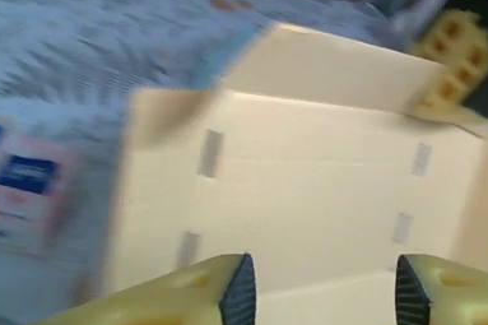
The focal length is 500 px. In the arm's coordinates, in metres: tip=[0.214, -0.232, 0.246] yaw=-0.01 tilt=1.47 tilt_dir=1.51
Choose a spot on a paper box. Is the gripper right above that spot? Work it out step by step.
Paper box: pixel (296, 165)
Going straight down, the gripper lands: below the image
Error right in the image ≈ 0.022 m
Error up in the image ≈ 0.122 m
Image right, in the arm's axes = (cos(yaw), sin(yaw)) = (cos(-0.01), sin(-0.01)) = (1.000, -0.010)
Image up, in the arm's axes = (-sin(yaw), cos(yaw)) = (0.010, 1.000)
Move = error right × image right + error up × image up = 0.022 × (1.000, -0.010) + 0.122 × (0.010, 1.000) = (0.023, 0.122) m
New position = tip + move = (0.214, -0.232) + (0.023, 0.122) = (0.237, -0.110) m
Length of the move = √(0.023² + 0.122²) = 0.124 m
Lined up (within 0.02 m)? 0.124 ≥ 0.02, so no
